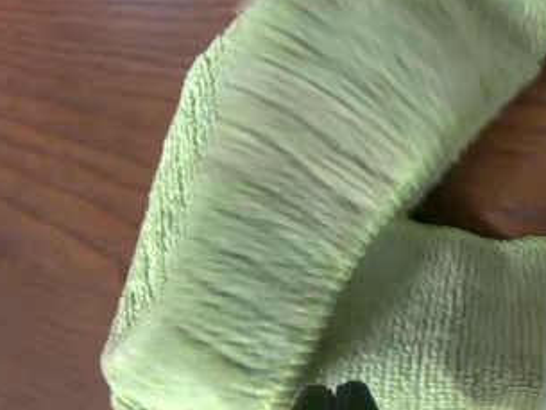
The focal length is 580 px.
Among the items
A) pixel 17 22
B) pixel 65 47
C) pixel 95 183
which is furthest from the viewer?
pixel 17 22

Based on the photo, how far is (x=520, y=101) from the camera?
157mm

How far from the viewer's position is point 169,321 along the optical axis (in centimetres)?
12.8

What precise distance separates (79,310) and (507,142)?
0.164m

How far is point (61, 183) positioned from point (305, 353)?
0.158 metres

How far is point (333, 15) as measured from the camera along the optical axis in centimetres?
12.7

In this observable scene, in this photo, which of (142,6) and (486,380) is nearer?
(486,380)

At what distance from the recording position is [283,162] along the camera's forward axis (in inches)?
4.94

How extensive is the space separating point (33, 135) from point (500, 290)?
212 millimetres

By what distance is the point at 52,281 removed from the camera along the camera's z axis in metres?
0.236

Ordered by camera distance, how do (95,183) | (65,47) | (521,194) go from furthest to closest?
(65,47), (95,183), (521,194)

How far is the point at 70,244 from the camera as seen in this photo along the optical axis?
0.772 feet

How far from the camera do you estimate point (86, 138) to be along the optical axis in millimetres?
245

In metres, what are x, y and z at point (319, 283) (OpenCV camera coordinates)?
(0.010, 0.017, 0.124)

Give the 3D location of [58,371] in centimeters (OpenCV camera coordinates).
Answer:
(-7.9, 6.2, 22.4)

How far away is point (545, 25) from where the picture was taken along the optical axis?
150 millimetres

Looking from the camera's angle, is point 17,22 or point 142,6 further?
point 17,22

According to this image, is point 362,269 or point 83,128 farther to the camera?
point 83,128

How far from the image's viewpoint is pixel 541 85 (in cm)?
15.4

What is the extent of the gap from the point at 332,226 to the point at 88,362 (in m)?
0.133

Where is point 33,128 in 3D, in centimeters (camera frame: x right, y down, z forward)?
(-10.3, -3.3, 26.4)

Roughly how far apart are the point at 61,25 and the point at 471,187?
0.200m

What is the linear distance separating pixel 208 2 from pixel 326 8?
111 mm
